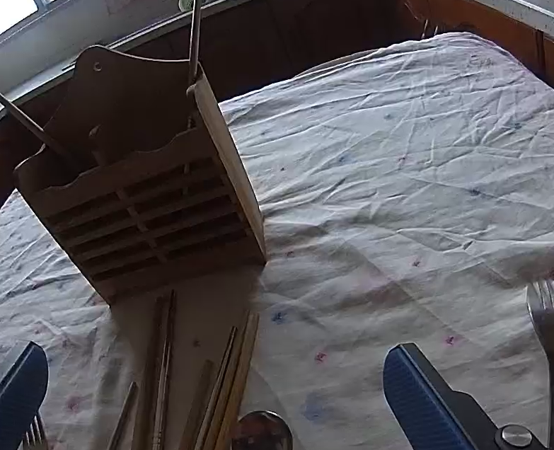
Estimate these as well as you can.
The surface at 520,79: more than 0.5 m from the lens or not? Reply YES or NO.
NO

Please tell me the depth of the surface at 160,10 as seen from the camera. (Unit: m) Roughly is fine.
1.68 m

what is distance of the surface at 142,224 to the camera
(Unit: m) Roughly is fine.
0.29 m

How far is the surface at 11,168 from where the picture was taken in m? Roughly is fine.
1.37 m

